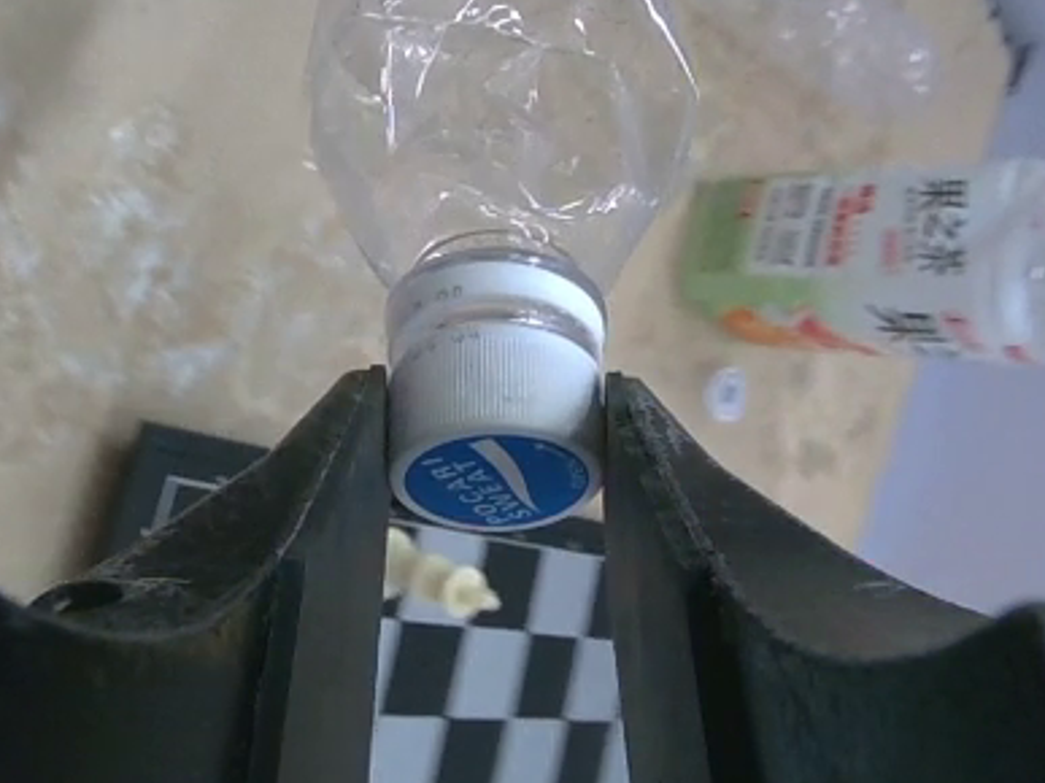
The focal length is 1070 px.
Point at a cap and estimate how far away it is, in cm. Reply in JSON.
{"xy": [495, 330], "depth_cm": 13.9}
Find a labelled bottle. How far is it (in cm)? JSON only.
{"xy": [800, 6], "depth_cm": 53.9}
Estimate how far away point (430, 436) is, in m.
0.135
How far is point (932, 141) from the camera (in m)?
0.749
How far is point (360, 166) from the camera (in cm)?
16.7
